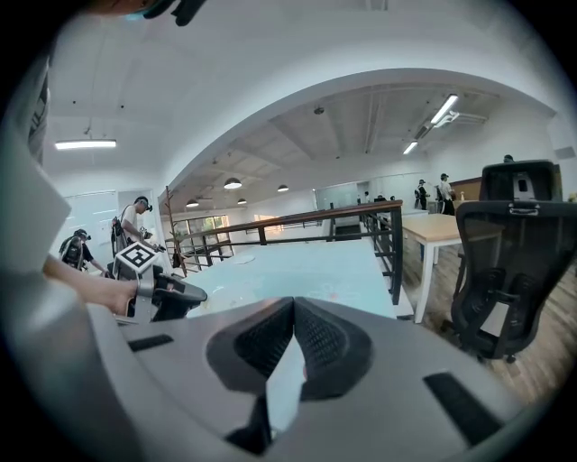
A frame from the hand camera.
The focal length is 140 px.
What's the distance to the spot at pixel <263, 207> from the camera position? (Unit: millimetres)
approx. 6605 millimetres

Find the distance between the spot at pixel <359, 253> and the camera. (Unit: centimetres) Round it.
approx. 67 centimetres

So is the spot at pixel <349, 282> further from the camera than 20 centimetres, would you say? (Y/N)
Y

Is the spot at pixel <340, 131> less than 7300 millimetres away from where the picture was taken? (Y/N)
Y

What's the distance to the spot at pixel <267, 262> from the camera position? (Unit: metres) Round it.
approx. 0.79 metres

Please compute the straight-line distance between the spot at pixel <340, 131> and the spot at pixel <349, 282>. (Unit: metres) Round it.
approx. 5.20 metres

